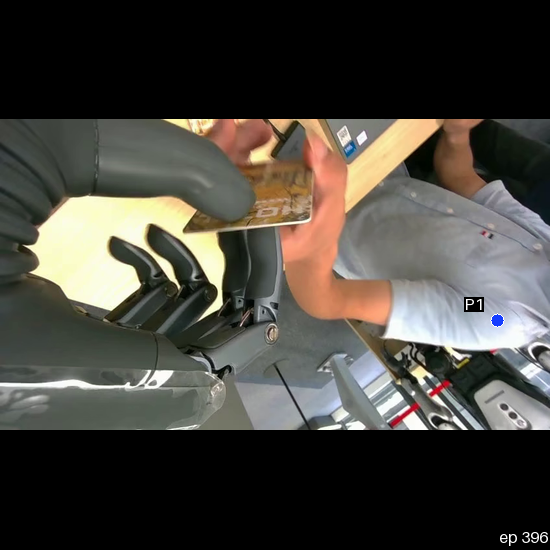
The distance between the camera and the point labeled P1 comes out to 14.3 inches.
